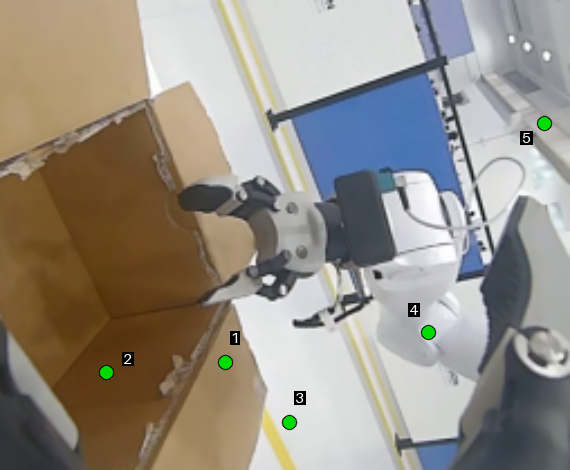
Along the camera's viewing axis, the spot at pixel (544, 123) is 7.406 meters out.
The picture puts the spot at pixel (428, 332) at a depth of 0.600 meters.
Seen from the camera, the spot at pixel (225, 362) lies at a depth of 0.513 meters.
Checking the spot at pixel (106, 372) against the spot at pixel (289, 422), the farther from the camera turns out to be the spot at pixel (289, 422).
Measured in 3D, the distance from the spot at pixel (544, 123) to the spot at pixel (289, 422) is 6.637 meters.
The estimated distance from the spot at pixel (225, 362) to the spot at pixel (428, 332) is 0.238 meters.
